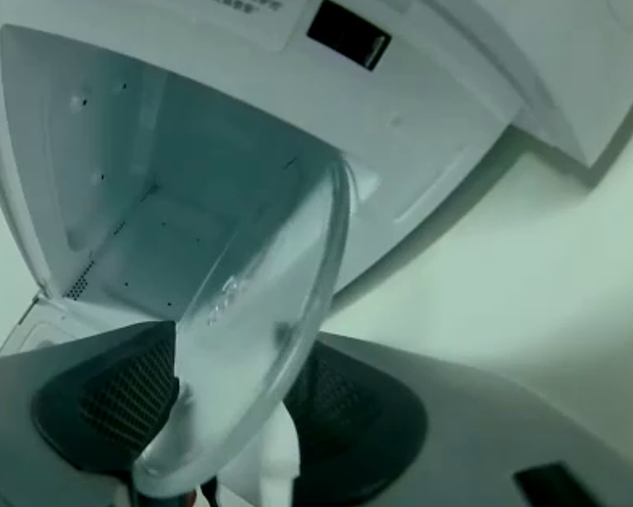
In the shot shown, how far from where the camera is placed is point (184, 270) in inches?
12.38

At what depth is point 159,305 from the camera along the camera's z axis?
0.265 meters

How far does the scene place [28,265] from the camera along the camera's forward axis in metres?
0.130

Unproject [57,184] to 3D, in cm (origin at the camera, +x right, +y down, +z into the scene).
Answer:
(-20.4, -4.8, 11.8)

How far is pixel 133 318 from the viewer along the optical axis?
235mm

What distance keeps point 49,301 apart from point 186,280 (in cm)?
18.0

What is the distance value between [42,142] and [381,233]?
213 millimetres

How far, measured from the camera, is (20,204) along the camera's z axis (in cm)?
8.6

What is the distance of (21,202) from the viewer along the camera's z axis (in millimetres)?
85

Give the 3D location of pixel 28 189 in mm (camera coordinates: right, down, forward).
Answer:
(-189, -35, 85)

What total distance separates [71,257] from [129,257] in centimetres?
9.0

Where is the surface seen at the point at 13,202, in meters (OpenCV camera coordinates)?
(-0.204, -0.025, 0.082)

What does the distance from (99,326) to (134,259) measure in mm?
107

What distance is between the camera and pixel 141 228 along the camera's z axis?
0.979 ft

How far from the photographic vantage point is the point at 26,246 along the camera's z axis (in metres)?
0.114

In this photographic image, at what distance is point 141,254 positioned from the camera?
0.282 meters
